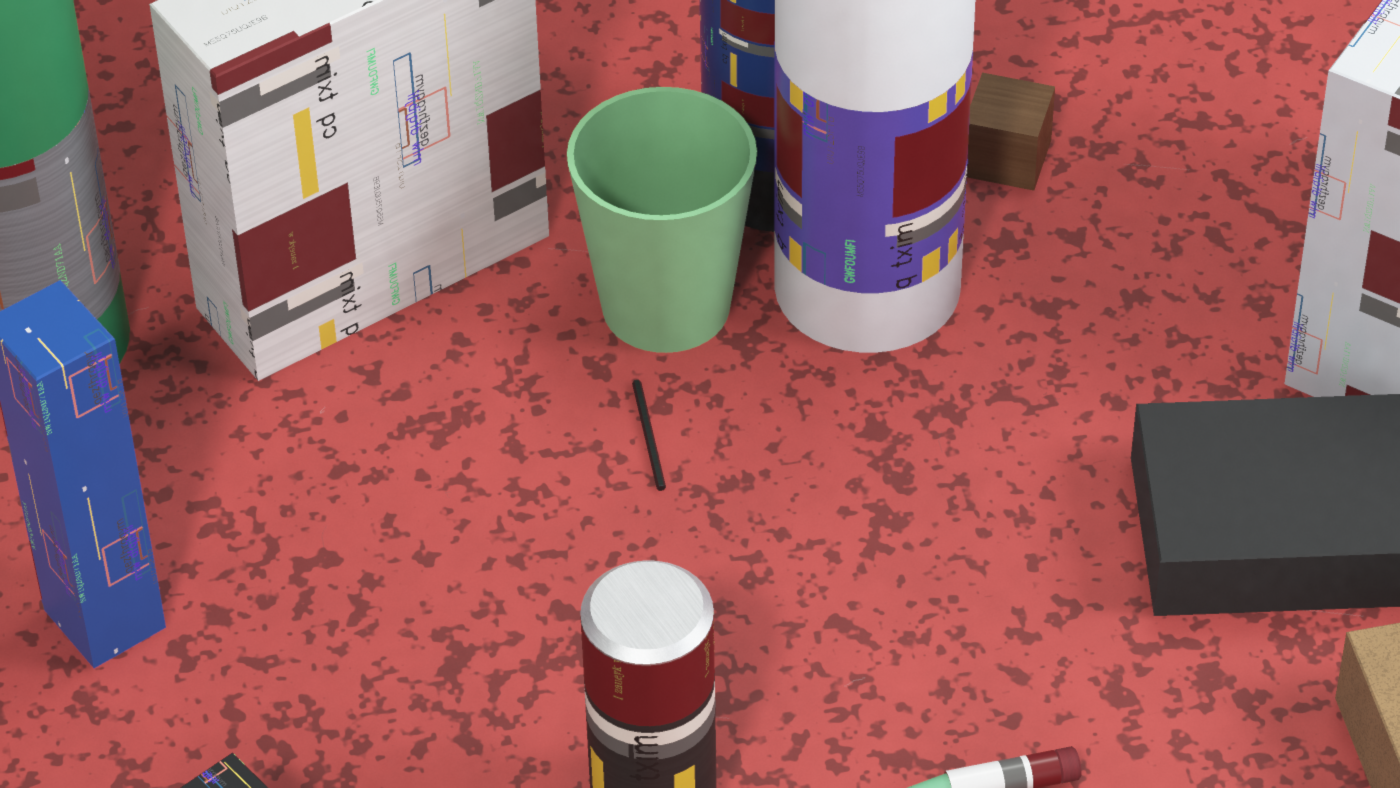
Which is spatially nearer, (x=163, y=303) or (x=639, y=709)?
(x=639, y=709)

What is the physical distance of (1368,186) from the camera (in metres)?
1.742

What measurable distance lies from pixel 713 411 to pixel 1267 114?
13.12 inches

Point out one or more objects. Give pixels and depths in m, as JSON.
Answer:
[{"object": "cup", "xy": [663, 172], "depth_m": 1.878}]

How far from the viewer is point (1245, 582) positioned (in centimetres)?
175.1

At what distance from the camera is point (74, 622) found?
1.744m

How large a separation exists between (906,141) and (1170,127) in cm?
24.1

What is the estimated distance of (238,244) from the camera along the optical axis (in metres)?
1.800

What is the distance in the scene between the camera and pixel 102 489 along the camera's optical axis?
168.4 cm

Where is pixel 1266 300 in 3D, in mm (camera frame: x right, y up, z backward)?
(266, 44, -1894)

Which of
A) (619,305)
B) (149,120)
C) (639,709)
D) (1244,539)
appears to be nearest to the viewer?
(639,709)

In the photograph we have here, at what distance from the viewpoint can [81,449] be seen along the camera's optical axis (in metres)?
1.660

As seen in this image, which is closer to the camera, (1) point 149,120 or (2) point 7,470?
(2) point 7,470

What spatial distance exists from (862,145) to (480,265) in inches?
8.93

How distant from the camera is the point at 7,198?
5.766 feet

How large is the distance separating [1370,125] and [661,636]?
0.388 meters

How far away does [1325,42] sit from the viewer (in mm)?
2012

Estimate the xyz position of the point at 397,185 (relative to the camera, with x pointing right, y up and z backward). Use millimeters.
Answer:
(-138, 95, -1838)
